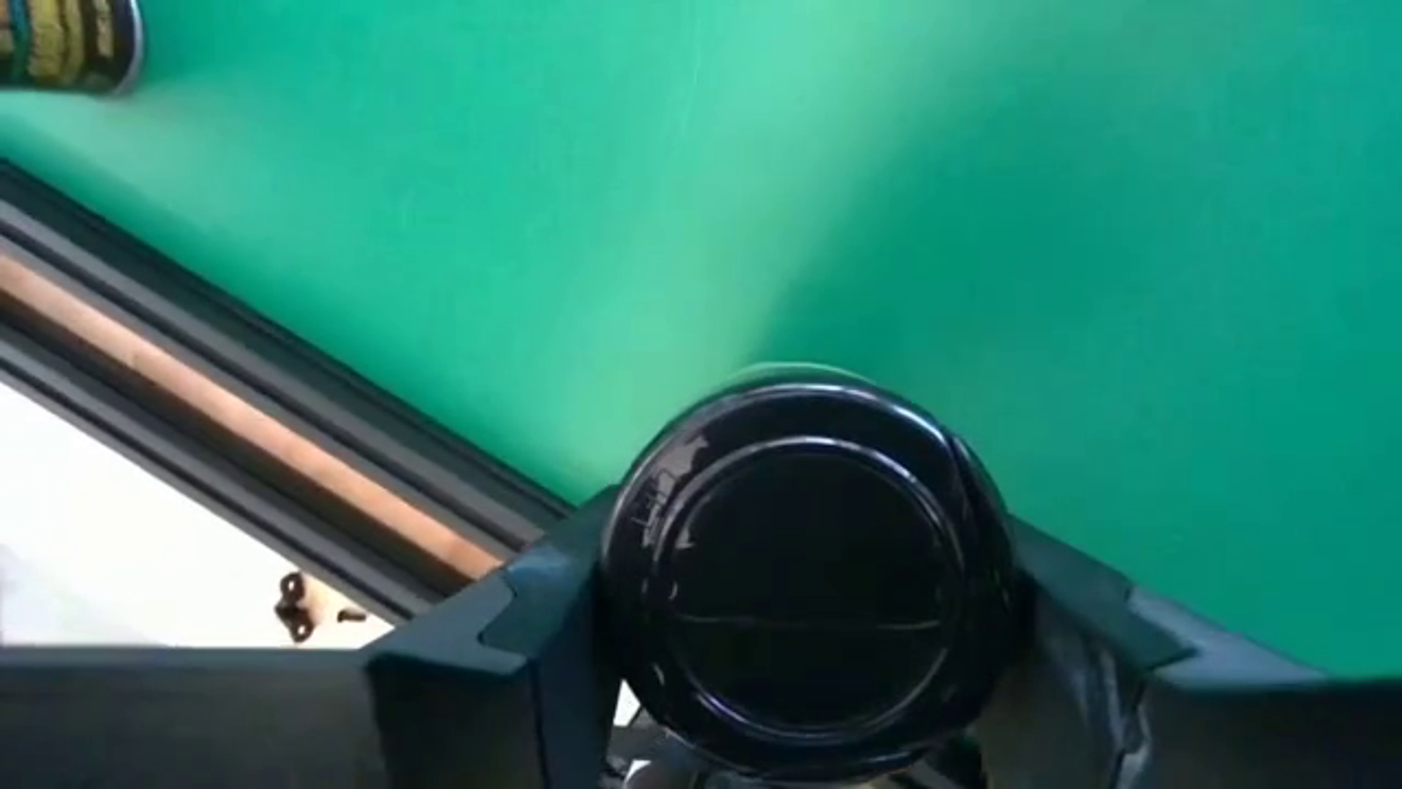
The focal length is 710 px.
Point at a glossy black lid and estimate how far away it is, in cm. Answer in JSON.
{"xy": [811, 557], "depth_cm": 7.5}
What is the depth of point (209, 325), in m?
0.226
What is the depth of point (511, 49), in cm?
18.3
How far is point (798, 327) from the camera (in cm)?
19.1
